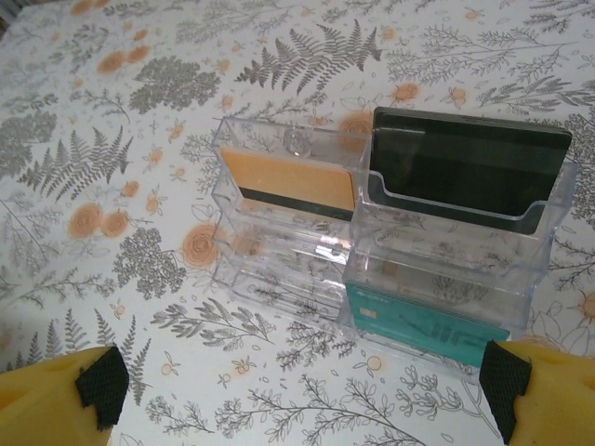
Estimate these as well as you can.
Compared with the jaws, is the dark card seen at (466, 163) on the left or the right?
Answer:
right
Compared with the jaws, is the teal card seen at (418, 321) on the left or the right?
Answer:
right
In gripper-forward terms, how far away is the teal card seen at (418, 321) from the tips? Report lengths in cm. Roughly is fine.
Answer:
10
Q: how far are the fingertips from the tan card seen at (293, 182)? Report lengths in cm. Roughly is fine.
Answer:
14
what's the forward distance to the dark card seen at (466, 163) from the fingertips along the tool axis
Report lengths in cm. Roughly is fine.
Answer:
10
